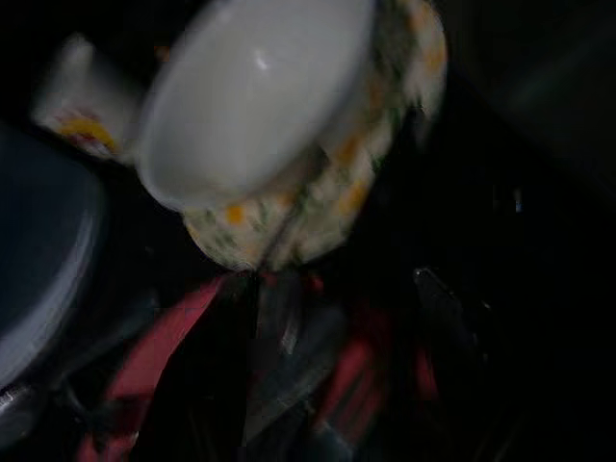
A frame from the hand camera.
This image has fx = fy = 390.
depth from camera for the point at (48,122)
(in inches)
Around 12.8 in.
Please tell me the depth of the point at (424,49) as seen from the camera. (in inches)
Around 8.3 in.
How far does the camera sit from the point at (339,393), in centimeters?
Around 12.6 cm.
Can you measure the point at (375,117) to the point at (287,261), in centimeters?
Around 9.2 cm.
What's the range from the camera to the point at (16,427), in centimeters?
Around 30.5 cm.
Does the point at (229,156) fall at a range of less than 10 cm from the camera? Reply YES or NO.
NO.
